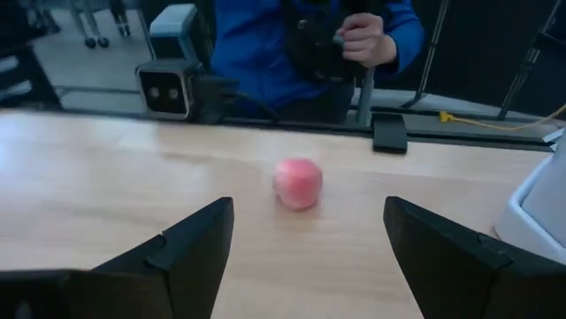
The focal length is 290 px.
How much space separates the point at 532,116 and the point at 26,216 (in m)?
2.387

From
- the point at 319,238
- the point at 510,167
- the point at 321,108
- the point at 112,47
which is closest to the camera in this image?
the point at 319,238

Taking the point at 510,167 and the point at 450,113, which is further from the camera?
the point at 450,113

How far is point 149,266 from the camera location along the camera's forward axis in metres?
0.059

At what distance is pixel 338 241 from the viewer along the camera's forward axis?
6.15 inches

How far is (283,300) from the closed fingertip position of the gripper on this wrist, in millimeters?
51

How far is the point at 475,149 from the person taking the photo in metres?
0.220

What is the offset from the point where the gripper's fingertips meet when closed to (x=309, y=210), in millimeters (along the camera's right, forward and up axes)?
(4, 66, -10)

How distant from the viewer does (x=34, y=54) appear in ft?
1.748

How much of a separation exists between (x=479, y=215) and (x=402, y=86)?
207.0 cm

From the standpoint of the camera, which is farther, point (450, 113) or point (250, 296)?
point (450, 113)

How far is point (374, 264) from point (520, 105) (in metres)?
2.231

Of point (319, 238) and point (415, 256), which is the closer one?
point (415, 256)

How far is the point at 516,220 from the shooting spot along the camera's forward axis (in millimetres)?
140

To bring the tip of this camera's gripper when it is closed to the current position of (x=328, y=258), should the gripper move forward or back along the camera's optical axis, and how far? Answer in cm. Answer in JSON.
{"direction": "forward", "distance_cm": 3.9}

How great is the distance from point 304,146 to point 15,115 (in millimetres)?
303

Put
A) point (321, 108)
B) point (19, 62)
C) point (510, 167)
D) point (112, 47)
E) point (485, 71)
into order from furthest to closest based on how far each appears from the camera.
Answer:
1. point (112, 47)
2. point (485, 71)
3. point (321, 108)
4. point (19, 62)
5. point (510, 167)

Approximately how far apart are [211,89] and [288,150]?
3.51 inches

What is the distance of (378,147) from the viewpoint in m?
0.220

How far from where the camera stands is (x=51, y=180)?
207 millimetres

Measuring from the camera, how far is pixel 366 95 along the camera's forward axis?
88.9 cm

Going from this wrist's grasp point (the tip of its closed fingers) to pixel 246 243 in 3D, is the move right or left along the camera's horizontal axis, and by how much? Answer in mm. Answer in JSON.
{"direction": "left", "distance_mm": 32}

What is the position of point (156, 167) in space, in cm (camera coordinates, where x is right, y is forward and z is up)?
(-9.8, 21.6, -0.4)

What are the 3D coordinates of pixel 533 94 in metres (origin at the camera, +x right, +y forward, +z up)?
(1.525, 1.738, 0.415)

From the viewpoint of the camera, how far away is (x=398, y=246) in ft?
0.314

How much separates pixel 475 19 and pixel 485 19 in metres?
0.048

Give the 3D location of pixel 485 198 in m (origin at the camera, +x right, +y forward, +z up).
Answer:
(0.125, 0.177, -0.023)
